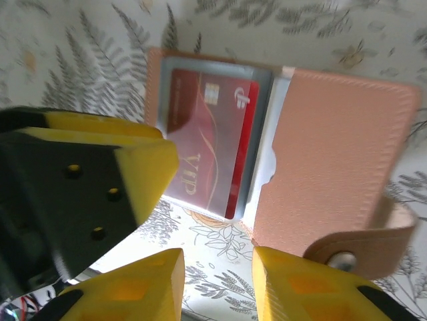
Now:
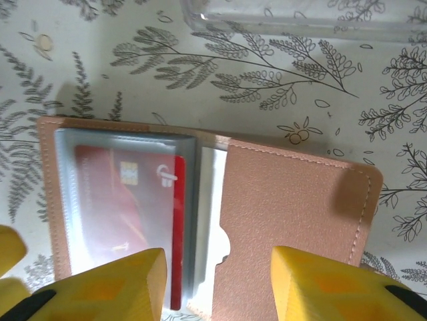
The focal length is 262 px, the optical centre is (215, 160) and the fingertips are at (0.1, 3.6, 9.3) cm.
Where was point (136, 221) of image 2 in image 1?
[210, 136]
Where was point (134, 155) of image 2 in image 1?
[218, 78]
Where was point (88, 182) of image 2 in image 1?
[178, 100]
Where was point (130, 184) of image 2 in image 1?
[210, 104]
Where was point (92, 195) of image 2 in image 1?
[179, 112]
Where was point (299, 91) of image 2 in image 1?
[355, 16]
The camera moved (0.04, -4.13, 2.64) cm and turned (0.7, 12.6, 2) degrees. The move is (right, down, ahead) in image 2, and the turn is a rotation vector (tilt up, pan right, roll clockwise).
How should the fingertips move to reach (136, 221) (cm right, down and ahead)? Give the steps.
In image 1: (210, 136)
Lens distortion: small
Without the rotation = (210, 136) rotated by (-0.7, -12.6, -2) degrees = (150, 140)
Disparity in y = 140 - 221 = -81 px
Pixels from centre = 140 - 160 = -20 px
Depth = (focal length · move down - pixels from centre · move ahead) / disparity = (262 · (-4.13) - (-20) · 2.64) / (-81) = (-1082.06 - (-52.8)) / (-81) = -1029.26 / (-81) = 12.7 cm
Right of the camera = (x - centre x) · depth / focal length = (136 - 215) · 12.7 / 262 = -3.8 cm
Down from the camera = (y - centre y) · depth / focal length = (221 - 160) · 12.7 / 262 = 3.0 cm
Offset = (right, down, depth) - fingertips = (-3.8, 3.0, 12.7) - (0.1, 3.6, 9.3) = (-3.9, -0.6, 3.4) cm
If I closed now, would that point be between the fingertips? no
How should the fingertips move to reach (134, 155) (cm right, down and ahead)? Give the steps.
In image 1: (218, 78)
Lens distortion: small
Without the rotation = (218, 78) rotated by (-0.7, -12.6, -2) degrees = (157, 81)
Disparity in y = 81 - 155 = -74 px
Pixels from centre = 81 - 160 = -79 px
Depth = (focal length · move down - pixels from centre · move ahead) / disparity = (262 · (-4.13) - (-79) · 2.64) / (-74) = (-1082.06 - (-208.56)) / (-74) = -873.5 / (-74) = 11.8 cm
Right of the camera = (x - centre x) · depth / focal length = (134 - 215) · 11.8 / 262 = -3.6 cm
Down from the camera = (y - centre y) · depth / focal length = (155 - 160) · 11.8 / 262 = -0.2 cm
Offset = (right, down, depth) - fingertips = (-3.6, -0.2, 11.8) - (0.1, 3.6, 9.3) = (-3.7, -3.8, 2.5) cm
If I closed now, would that point be between the fingertips? no
